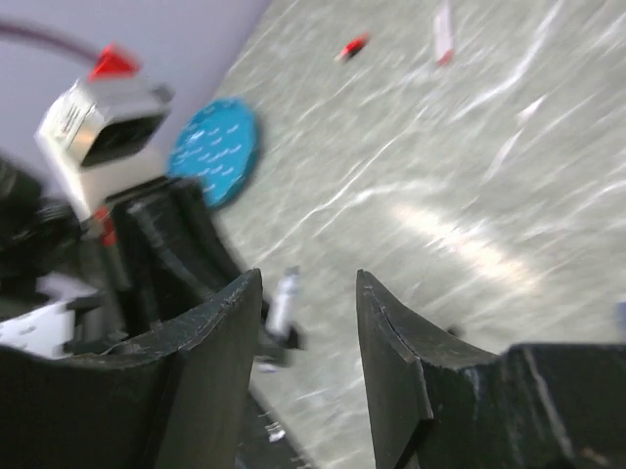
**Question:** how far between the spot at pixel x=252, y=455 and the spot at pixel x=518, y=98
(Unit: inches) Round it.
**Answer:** Just about 19 in.

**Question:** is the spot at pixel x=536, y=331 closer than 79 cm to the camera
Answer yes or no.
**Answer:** yes

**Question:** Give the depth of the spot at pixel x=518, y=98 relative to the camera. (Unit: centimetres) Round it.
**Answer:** I'd say 38 cm.

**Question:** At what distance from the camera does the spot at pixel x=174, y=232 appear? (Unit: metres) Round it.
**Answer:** Roughly 0.21 m from the viewpoint.

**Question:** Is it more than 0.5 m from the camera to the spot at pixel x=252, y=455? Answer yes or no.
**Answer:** no

